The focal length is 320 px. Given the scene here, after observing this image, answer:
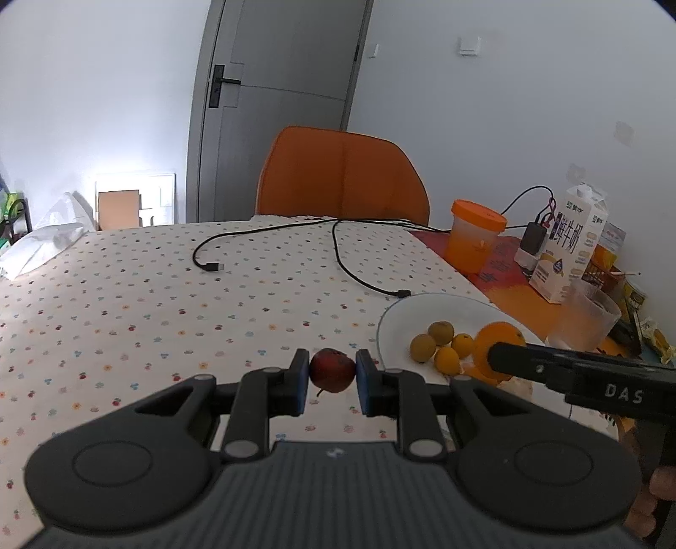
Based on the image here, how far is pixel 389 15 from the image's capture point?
120.9 cm

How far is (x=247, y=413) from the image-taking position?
0.242ft

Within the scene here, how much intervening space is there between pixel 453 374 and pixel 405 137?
1.28 meters

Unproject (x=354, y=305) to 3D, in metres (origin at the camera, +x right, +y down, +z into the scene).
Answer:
(0.022, 0.028, 0.366)

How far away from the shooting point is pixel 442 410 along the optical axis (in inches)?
3.62

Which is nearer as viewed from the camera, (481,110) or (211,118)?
(481,110)

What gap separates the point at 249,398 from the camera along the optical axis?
8.2cm

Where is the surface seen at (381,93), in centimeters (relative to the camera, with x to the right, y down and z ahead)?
(23.8, -96.0, 139.0)

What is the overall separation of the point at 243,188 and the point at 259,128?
13.88 inches

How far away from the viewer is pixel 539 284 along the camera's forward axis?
0.51 m

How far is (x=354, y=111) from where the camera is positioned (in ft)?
5.37

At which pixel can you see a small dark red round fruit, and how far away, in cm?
(332, 370), 13.0 cm

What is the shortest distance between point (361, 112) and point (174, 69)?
1048mm

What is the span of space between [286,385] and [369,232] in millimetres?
498

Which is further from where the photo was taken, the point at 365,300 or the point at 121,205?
the point at 121,205

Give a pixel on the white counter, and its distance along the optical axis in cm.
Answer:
(169,296), 31.3 cm

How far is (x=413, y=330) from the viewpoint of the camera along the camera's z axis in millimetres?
310

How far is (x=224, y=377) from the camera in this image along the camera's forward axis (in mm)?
238

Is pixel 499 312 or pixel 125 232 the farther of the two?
pixel 125 232
